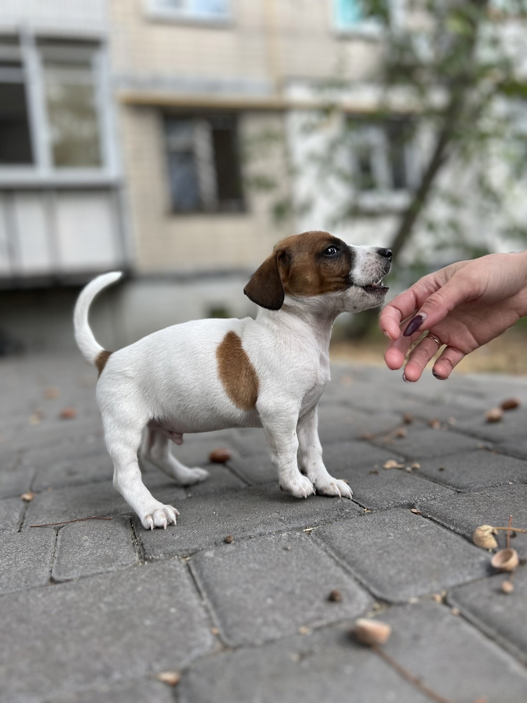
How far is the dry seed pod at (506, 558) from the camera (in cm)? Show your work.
Edge pixels: (490, 560), (519, 560)
Actual size ≈ 1.9 cm
Size in pixels = 519 - 490 = 29 px
Focal length ≈ 530 px
Distance from the camera = focal length * actual size / size in pixels = 530 * 1.9 / 29 = 34.7 cm
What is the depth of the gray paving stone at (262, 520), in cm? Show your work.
Edge pixels: (143, 549), (354, 503)
Actual size ≈ 19.4 cm
Size in pixels = sqrt((354 - 143)^2 + (549 - 503)^2) = 216 px
Distance from the camera = focal length * actual size / size in pixels = 530 * 19.4 / 216 = 47.6 cm
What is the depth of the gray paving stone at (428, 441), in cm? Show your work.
Edge pixels: (380, 444), (481, 441)
Actual size ≈ 13.0 cm
Size in pixels = sqrt((481 - 380)^2 + (444 - 441)^2) = 101 px
Distance from the camera = focal length * actual size / size in pixels = 530 * 13.0 / 101 = 68.2 cm
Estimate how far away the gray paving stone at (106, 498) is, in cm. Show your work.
Edge pixels: (29, 508), (185, 489)
Actual size ≈ 16.8 cm
Size in pixels = sqrt((185 - 29)^2 + (508 - 489)^2) = 157 px
Distance from the camera = focal length * actual size / size in pixels = 530 * 16.8 / 157 = 56.7 cm
